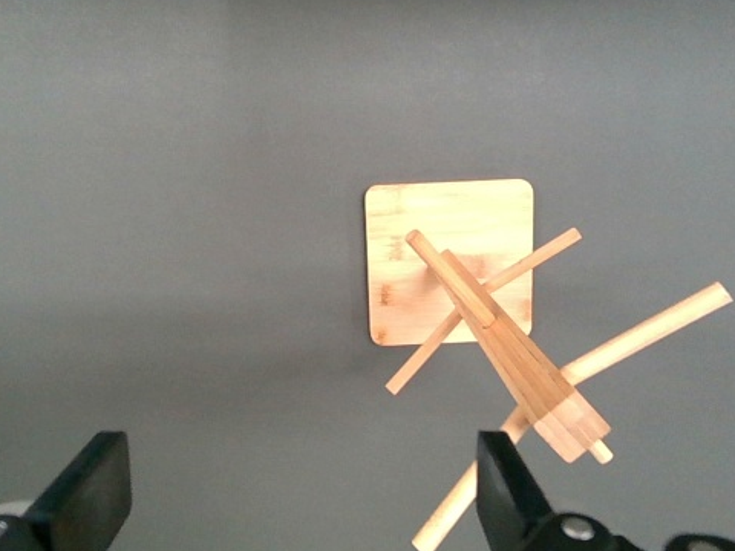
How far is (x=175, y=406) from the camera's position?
2.026ft

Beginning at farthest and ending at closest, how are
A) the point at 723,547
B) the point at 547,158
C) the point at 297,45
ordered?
the point at 547,158, the point at 297,45, the point at 723,547

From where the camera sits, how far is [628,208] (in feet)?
1.971

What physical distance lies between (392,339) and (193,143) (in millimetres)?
277

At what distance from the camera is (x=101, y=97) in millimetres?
549

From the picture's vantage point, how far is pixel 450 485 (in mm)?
653

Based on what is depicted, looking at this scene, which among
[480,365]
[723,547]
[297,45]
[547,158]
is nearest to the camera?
[723,547]

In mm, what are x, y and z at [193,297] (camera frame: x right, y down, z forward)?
(-177, 22, 595)

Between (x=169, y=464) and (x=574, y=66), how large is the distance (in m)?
0.578

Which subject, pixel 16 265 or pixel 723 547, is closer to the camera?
pixel 723 547

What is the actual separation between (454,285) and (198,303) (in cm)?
33.0

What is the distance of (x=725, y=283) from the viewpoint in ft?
2.044

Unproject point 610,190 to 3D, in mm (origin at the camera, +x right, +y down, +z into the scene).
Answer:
(239, -85, 596)

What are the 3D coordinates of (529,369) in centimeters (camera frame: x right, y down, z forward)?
(7.9, 4.6, 30.1)

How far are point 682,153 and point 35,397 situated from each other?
0.703 metres

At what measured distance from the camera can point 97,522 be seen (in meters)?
0.131

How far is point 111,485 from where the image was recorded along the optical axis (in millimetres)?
139

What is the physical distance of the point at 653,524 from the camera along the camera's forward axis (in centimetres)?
67.4

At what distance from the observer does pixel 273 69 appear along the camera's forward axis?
0.553 metres

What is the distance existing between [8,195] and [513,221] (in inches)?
19.73

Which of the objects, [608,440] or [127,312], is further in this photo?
[608,440]

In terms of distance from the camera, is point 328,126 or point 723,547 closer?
point 723,547

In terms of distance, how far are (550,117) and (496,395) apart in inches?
11.33
